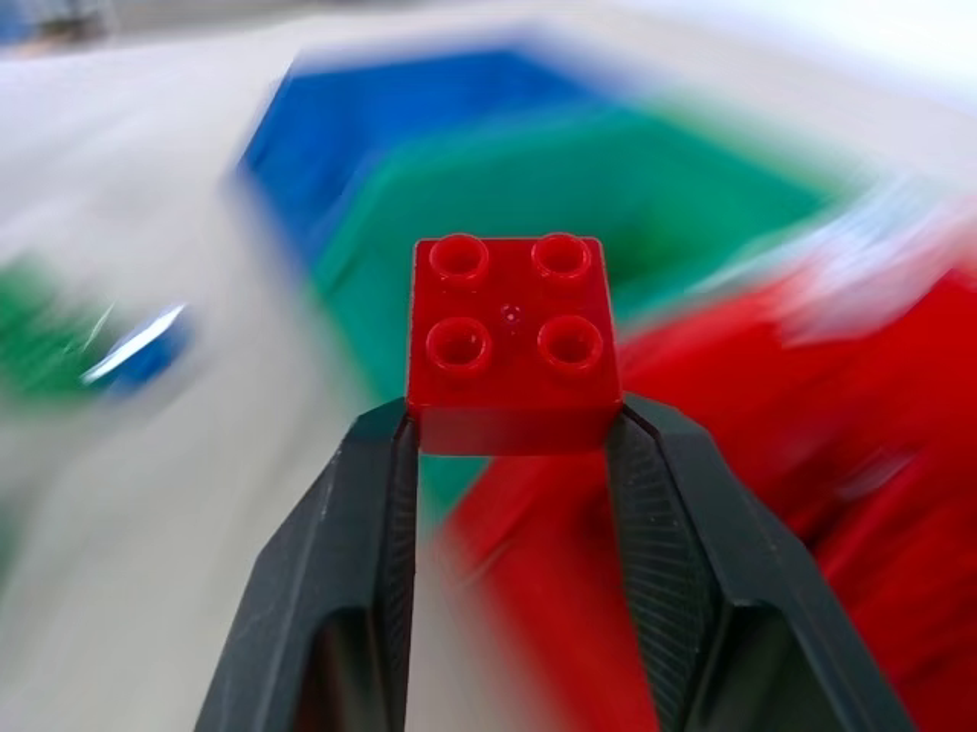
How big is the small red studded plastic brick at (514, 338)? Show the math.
True size: about 3.6 cm
Endpoints: (514, 238), (514, 455)
Size in pixels = 455 - 238 = 217 px
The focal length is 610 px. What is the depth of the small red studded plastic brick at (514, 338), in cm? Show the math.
Depth = focal length * true size / size in pixels = 610 * 3.6 / 217 = 10.1 cm
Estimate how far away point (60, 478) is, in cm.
20.8
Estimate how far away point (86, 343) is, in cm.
24.1
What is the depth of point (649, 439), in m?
0.077
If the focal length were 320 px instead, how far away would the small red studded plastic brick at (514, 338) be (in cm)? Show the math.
Depth = focal length * true size / size in pixels = 320 * 3.6 / 217 = 5.3 cm
